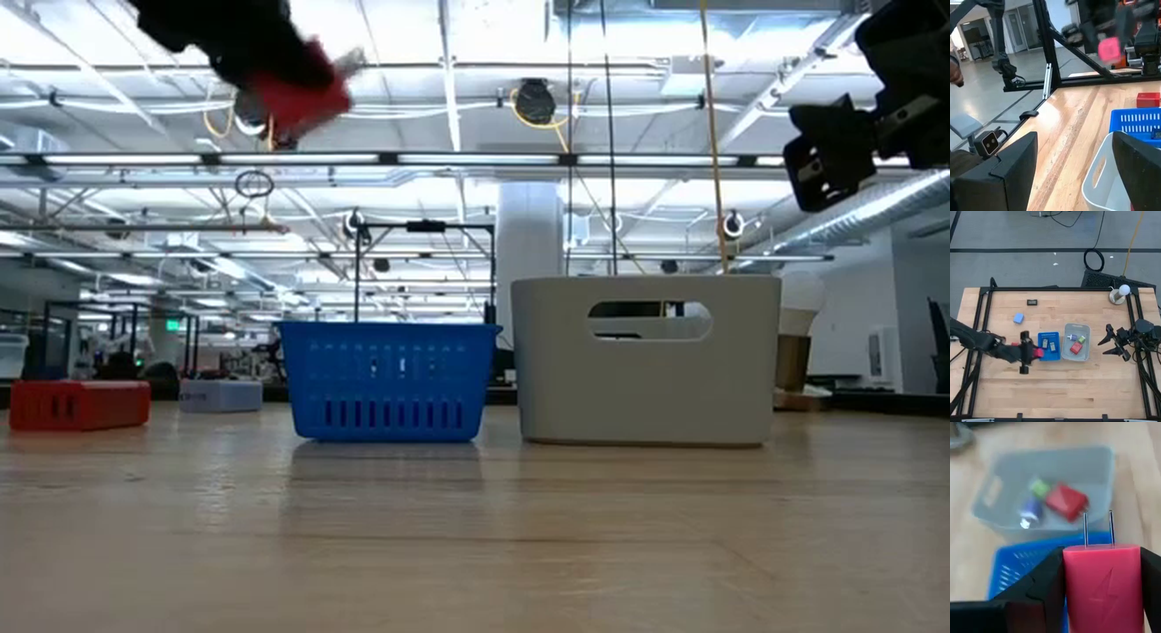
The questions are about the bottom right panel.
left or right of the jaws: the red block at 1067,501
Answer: Hmm, left.
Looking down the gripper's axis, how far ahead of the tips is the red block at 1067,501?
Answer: 22.3cm forward.
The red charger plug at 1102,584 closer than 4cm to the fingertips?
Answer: yes
